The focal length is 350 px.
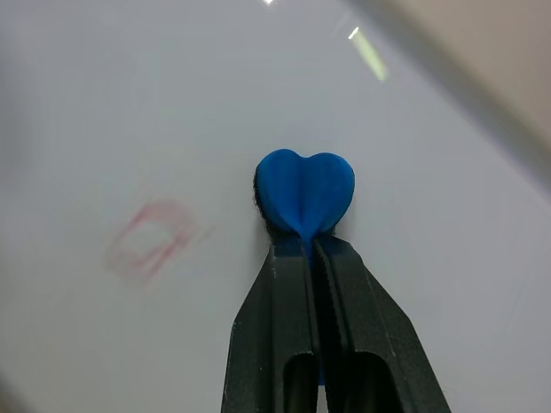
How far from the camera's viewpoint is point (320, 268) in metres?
0.081

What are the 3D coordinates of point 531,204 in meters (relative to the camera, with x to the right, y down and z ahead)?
(0.084, -0.001, 0.116)

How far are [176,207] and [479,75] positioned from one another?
0.109 metres

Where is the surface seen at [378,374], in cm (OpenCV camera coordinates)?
(1.8, 2.9, 6.1)

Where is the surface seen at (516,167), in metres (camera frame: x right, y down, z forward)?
(0.080, -0.013, 0.116)

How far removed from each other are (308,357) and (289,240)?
38 mm

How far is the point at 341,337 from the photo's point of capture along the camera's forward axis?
6.3 cm

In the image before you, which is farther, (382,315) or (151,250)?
(151,250)

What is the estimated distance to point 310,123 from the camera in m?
0.118

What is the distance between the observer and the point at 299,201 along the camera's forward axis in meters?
0.100

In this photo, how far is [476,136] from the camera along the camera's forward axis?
116 mm

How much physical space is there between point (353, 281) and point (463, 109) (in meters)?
0.079

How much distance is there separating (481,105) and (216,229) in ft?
0.317

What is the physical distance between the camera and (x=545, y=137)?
115 millimetres

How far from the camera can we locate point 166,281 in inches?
4.60

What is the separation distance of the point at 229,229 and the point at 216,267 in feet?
0.044

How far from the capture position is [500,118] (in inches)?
4.54

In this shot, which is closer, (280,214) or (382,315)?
(382,315)

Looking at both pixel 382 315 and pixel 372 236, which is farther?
pixel 372 236

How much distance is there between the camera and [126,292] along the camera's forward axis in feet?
0.386

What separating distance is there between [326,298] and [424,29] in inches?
3.81
